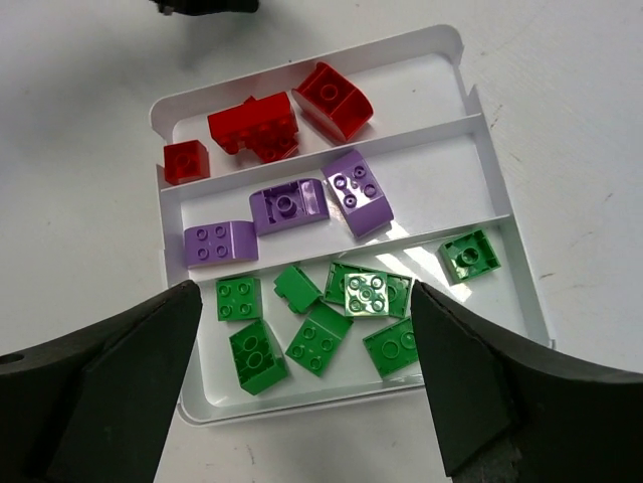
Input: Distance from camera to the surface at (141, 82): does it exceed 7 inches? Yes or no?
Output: yes
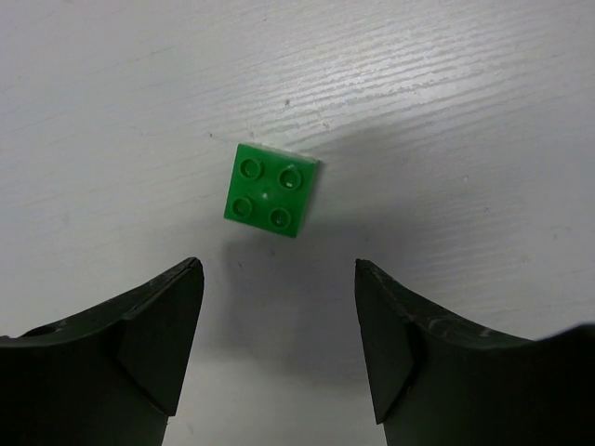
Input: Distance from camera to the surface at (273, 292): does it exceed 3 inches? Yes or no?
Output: yes
